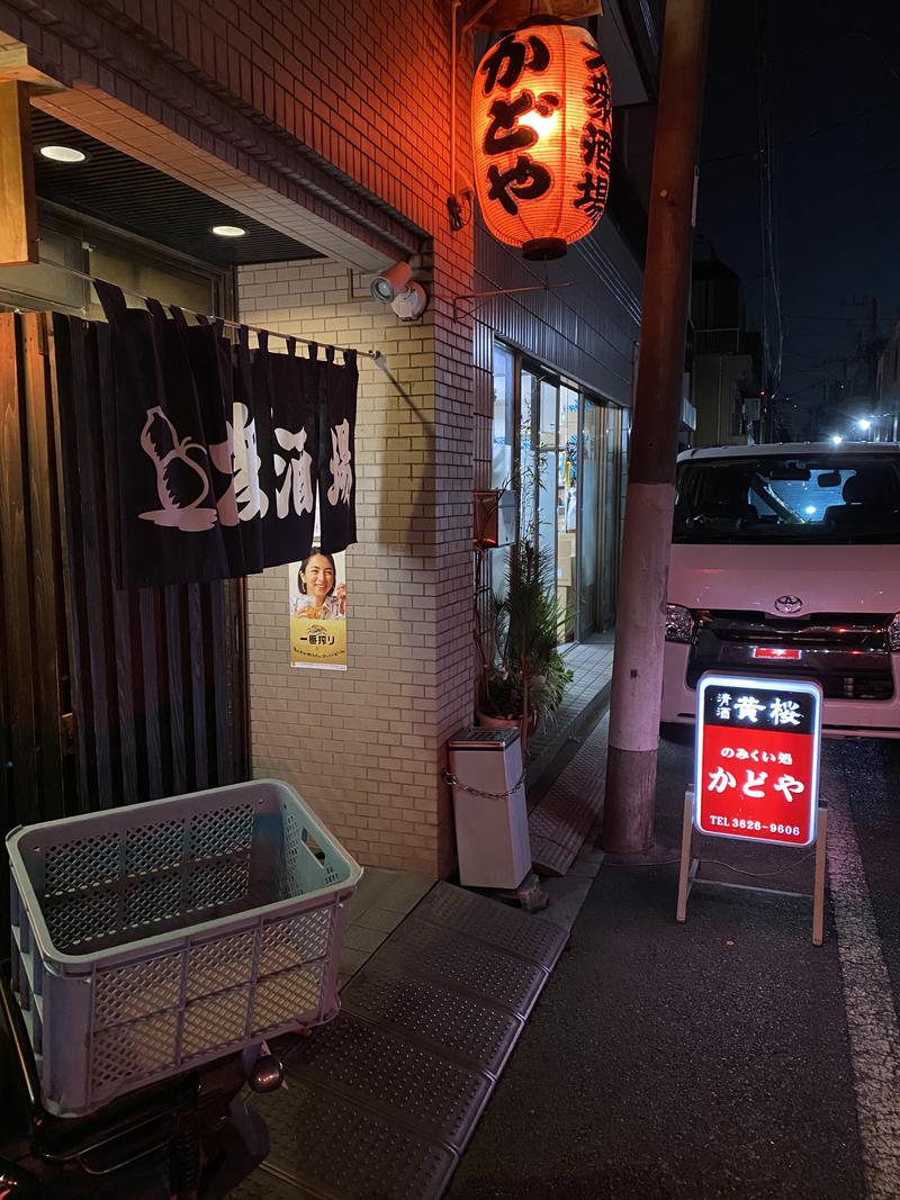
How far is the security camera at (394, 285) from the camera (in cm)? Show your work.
Edges: (373, 298), (410, 265)
Real size ~ 29.3 cm
Size in pixels = sqrt((410 - 373)**2 + (298 - 265)**2) = 50 px
Focal length ~ 840 px
Depth = focal length * real size / size in pixels = 840 * 29.3 / 50 = 492.2 cm
